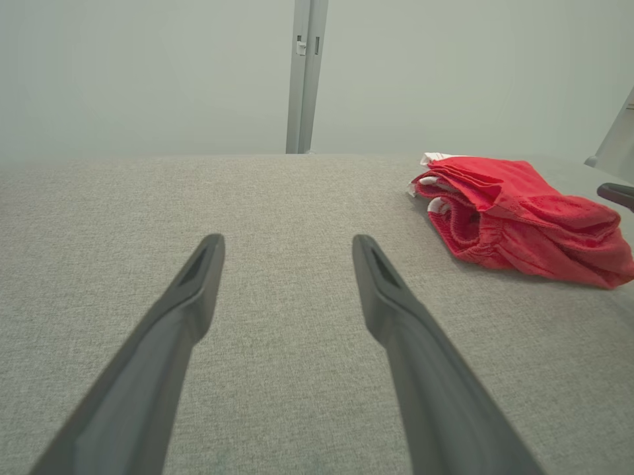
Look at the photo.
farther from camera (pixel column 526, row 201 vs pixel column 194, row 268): pixel column 526, row 201
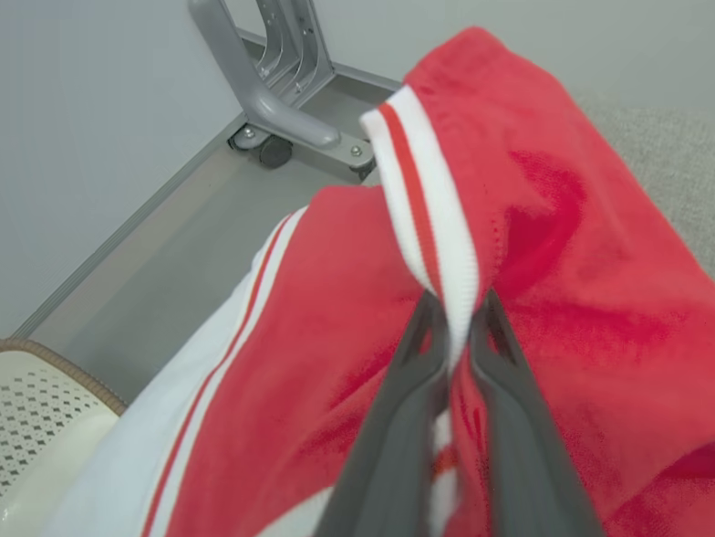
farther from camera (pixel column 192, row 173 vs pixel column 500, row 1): pixel column 192, row 173
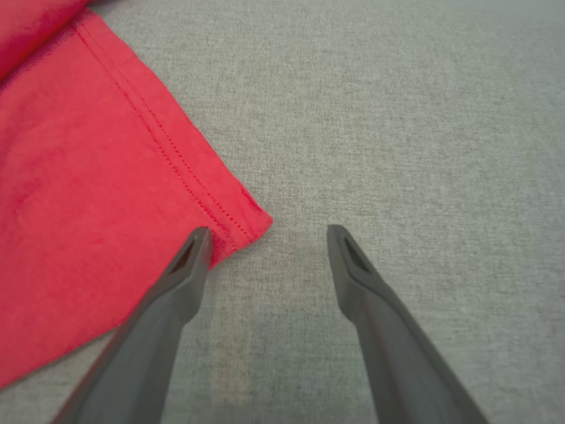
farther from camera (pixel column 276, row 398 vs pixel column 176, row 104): pixel column 176, row 104
